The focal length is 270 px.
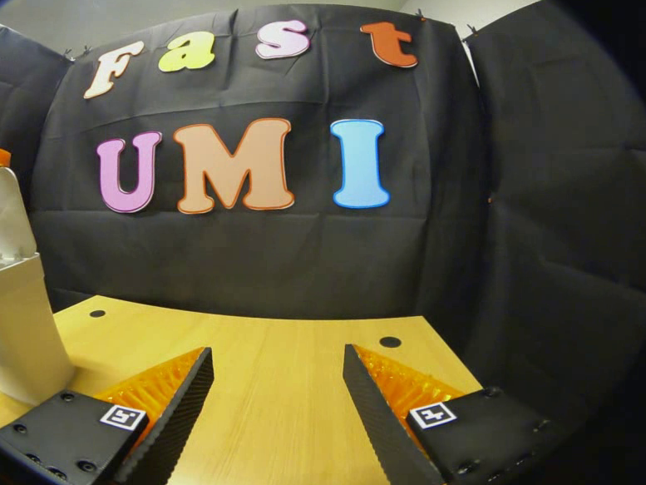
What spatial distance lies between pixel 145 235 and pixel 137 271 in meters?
0.149

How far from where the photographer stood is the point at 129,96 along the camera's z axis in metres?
0.703

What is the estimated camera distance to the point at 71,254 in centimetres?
72.9

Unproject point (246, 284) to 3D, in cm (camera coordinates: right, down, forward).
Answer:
(-22.1, 13.7, 77.2)

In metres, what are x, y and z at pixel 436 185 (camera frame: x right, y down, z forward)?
(0.346, -0.192, 0.763)

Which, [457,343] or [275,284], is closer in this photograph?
[275,284]

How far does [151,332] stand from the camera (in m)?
0.527

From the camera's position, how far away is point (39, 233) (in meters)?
0.706

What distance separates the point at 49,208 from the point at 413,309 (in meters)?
1.491

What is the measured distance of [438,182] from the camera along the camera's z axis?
2.504 ft

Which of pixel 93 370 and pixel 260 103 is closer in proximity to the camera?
pixel 93 370

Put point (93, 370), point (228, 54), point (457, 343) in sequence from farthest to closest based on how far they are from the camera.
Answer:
point (457, 343), point (228, 54), point (93, 370)

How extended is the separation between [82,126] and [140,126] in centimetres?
36.6

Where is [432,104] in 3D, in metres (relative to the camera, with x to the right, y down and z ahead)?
(0.377, -0.497, 0.732)

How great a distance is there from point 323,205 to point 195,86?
0.635 metres

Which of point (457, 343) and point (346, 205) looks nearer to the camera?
point (346, 205)

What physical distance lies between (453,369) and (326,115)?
2.635 feet

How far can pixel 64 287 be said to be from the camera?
0.732 metres

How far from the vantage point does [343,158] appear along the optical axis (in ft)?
2.442

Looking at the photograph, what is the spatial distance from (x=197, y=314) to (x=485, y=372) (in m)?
1.029

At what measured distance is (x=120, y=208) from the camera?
0.735 metres

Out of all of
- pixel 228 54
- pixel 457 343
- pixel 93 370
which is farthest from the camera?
pixel 457 343

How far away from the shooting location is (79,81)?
67.8cm
